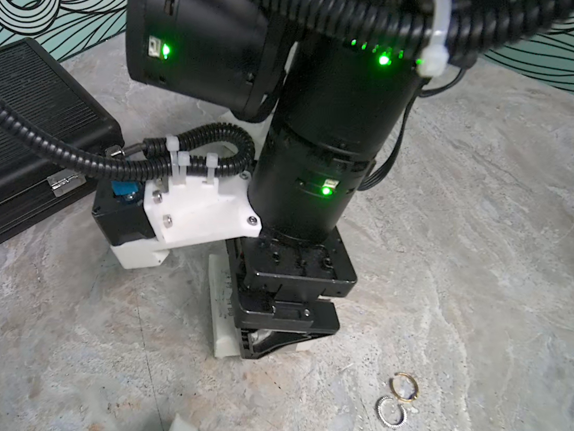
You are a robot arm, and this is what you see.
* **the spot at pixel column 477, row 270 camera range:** 0.361m
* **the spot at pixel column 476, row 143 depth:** 0.481m
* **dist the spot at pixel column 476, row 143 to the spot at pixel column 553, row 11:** 0.385m
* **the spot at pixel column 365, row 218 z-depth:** 0.382m
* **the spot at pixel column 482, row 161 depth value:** 0.461m
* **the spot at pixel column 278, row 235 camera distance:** 0.203m
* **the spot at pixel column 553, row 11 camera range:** 0.125m
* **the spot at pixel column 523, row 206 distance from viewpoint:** 0.423m
